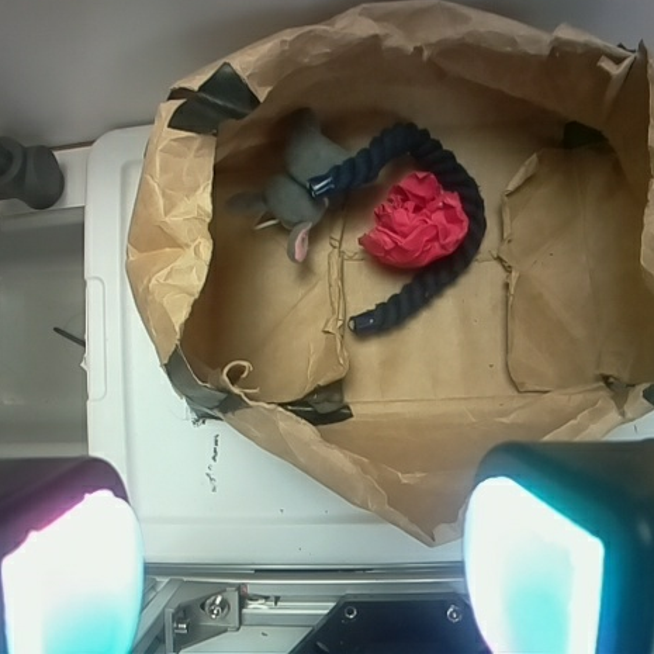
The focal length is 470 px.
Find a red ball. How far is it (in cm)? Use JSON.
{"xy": [417, 221], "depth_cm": 25.0}
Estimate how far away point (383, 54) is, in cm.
23.4
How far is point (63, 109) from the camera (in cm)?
29.9
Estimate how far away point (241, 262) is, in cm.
30.1
